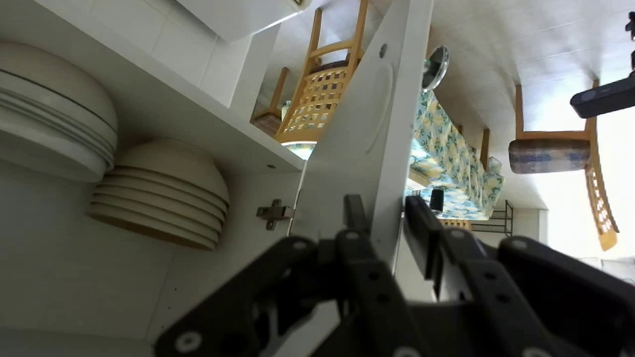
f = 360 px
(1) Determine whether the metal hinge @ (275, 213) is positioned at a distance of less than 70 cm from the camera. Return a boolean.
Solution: true
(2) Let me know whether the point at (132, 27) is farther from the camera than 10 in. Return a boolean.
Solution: true
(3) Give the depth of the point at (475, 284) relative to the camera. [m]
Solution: The depth is 0.09 m.
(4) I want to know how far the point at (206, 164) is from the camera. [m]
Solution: Close to 0.56 m.
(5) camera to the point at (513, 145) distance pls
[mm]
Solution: Close to 2313 mm.
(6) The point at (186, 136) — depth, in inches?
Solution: 20 in, roughly.
